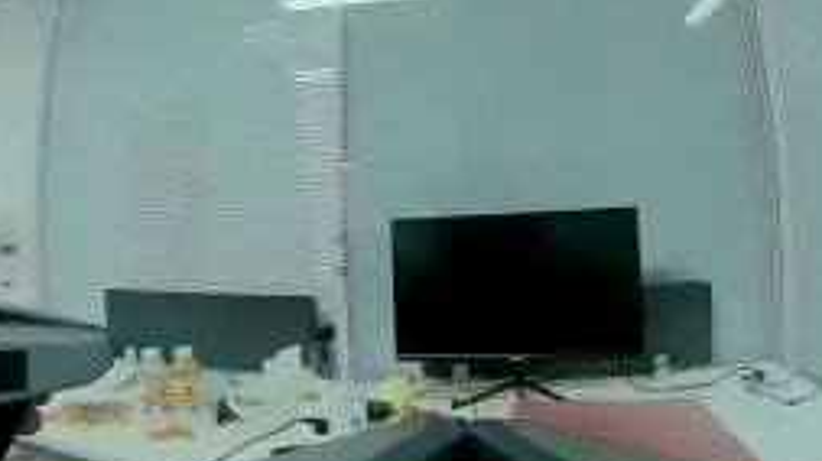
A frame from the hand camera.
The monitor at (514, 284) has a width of 351 mm.
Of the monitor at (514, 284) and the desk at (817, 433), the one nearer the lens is the desk.
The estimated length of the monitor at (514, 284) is 607 mm.
